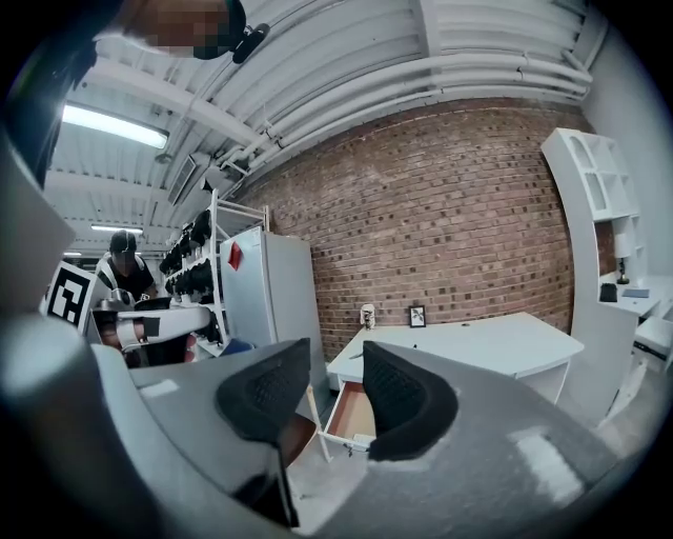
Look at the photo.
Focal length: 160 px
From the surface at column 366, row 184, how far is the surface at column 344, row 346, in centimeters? Around 135.2 cm
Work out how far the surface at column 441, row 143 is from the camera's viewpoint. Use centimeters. Around 89.1 cm
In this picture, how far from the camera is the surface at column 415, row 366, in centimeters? Around 6.5 cm
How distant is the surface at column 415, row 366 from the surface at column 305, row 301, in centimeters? Around 115.8 cm
